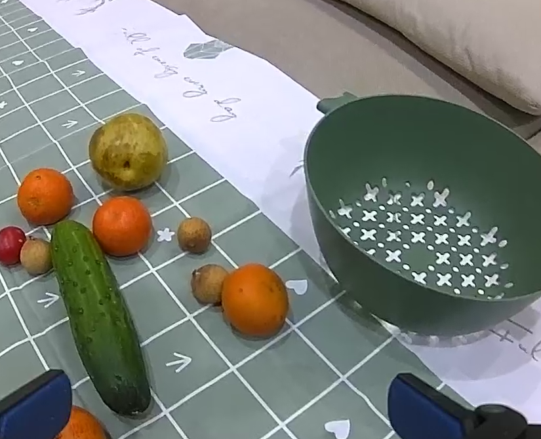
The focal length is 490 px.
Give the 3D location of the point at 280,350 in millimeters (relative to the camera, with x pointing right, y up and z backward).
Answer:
(7, -81, -299)

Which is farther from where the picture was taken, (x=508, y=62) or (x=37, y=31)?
(x=37, y=31)

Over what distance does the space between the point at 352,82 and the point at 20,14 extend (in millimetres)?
528

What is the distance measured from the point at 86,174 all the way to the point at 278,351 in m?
0.228

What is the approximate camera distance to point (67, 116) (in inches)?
18.09

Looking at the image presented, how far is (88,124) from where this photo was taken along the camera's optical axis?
453 millimetres

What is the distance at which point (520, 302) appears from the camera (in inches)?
9.58

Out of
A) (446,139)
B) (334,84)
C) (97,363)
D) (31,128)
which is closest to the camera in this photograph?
(97,363)

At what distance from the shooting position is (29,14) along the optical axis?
661mm

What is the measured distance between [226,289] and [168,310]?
48 mm

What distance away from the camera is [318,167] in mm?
331

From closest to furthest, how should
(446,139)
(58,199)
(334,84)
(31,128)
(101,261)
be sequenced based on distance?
(101,261) < (58,199) < (446,139) < (31,128) < (334,84)

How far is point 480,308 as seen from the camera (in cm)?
24.2

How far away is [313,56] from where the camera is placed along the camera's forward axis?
55.7 cm

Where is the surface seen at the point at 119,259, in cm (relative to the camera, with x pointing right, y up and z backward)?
(-10.8, -2.8, -33.9)

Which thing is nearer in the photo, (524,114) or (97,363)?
(97,363)

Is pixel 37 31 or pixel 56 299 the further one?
pixel 37 31

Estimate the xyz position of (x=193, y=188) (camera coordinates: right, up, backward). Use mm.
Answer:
(-62, 26, -396)

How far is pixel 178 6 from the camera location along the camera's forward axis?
0.660m

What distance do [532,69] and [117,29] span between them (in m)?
0.509

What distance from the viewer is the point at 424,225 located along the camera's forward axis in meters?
0.384

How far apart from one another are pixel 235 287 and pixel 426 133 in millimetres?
204

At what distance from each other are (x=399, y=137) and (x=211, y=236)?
0.168 m
